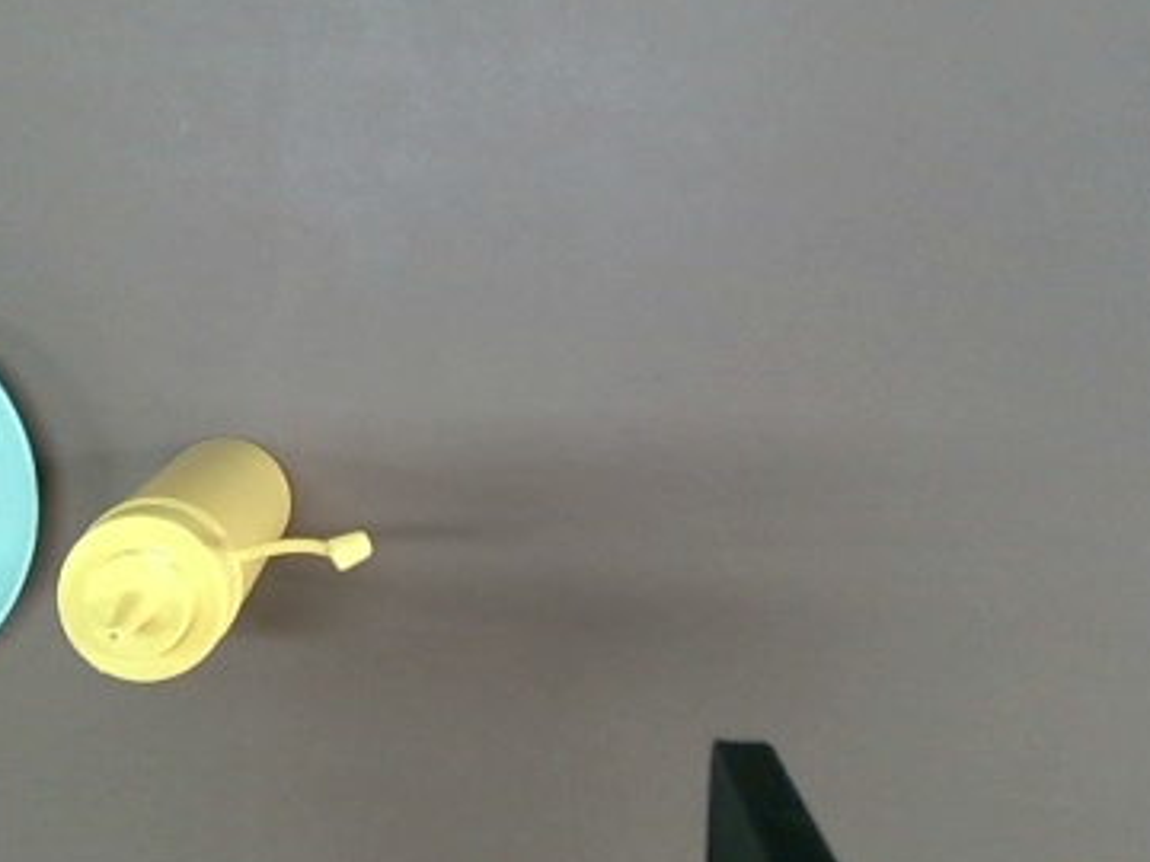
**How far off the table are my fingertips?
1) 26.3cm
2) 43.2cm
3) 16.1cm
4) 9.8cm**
2

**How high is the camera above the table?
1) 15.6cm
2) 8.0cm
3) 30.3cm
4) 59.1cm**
4

